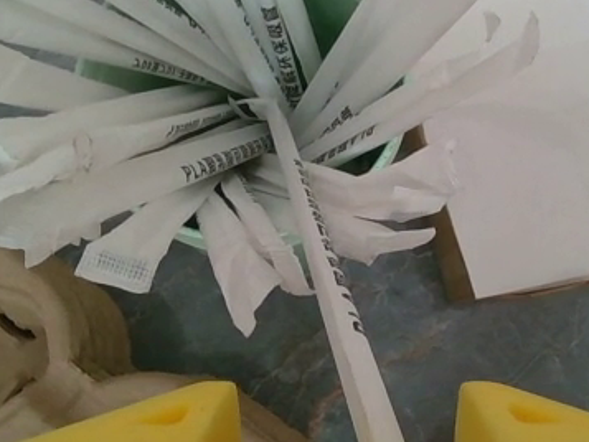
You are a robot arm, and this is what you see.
1. Compared to point 540,286, how much farther from the lens is point 385,276?
0.057 m.
2. How far back from the lens is point 299,396?
0.335 m.
3. Which is nearer to us in this shot, point 472,75 or point 540,71?
Point 472,75.
4. depth from camera for point 261,58
0.232 m.
5. What depth does the camera see point 32,253 at?
0.138 m.
6. I'm wondering how far point 540,71 is from point 299,396.
0.204 m.
7. Find the distance between point 261,58 and point 32,253.
0.122 m.
